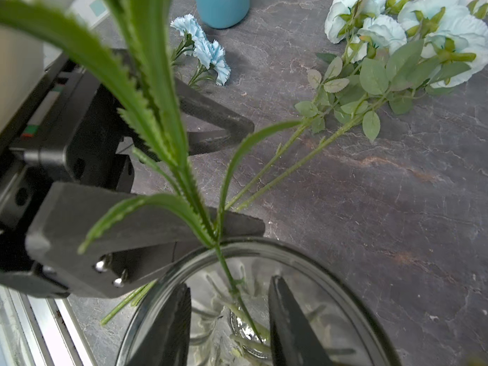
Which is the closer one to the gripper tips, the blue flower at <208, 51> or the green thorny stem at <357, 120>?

green thorny stem

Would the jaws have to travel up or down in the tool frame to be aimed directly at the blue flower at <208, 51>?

up

